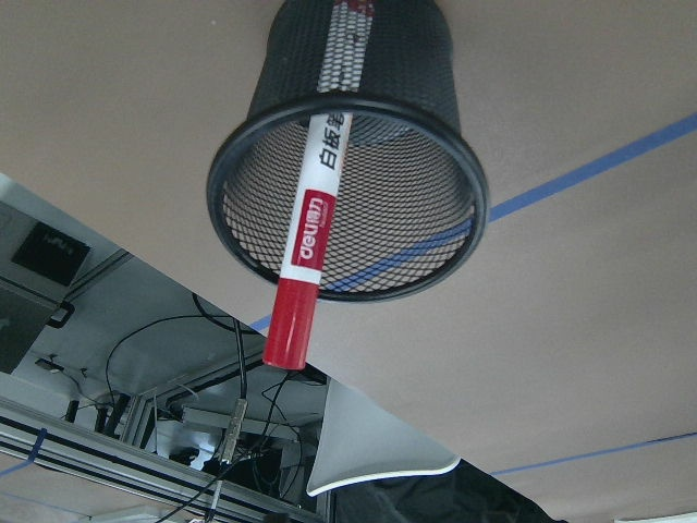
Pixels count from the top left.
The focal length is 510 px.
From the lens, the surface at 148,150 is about 29.3 centimetres away.
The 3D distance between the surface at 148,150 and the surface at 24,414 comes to 60.9 centimetres.
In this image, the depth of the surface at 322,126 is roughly 17.4 centimetres.
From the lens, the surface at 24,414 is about 71.2 centimetres away.
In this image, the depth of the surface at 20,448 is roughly 70.2 centimetres.
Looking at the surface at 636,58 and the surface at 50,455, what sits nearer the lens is the surface at 636,58.
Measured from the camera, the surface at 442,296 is 38.3 centimetres away.
